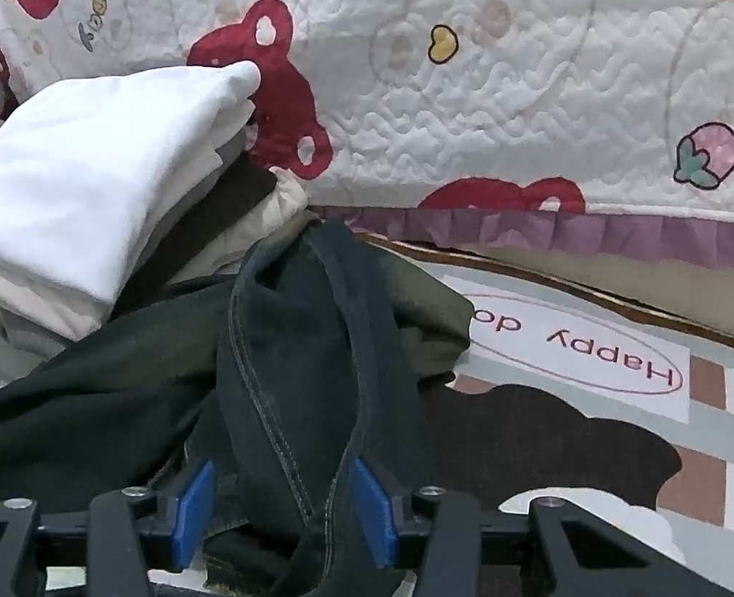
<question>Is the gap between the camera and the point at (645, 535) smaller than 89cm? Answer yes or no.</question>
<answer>Yes</answer>
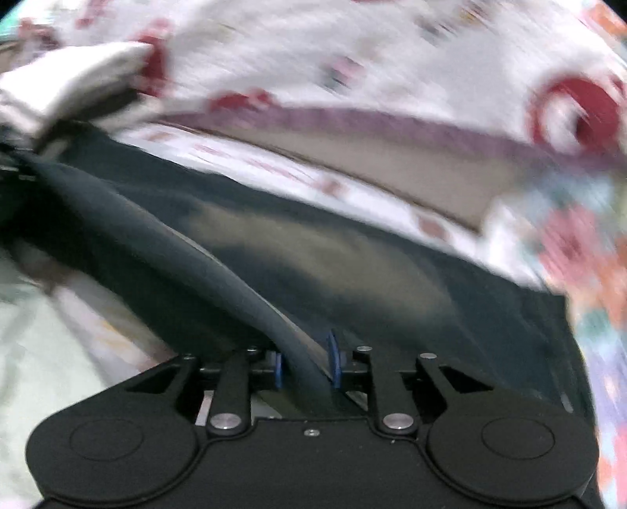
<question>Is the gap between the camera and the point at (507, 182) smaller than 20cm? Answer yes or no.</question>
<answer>No</answer>
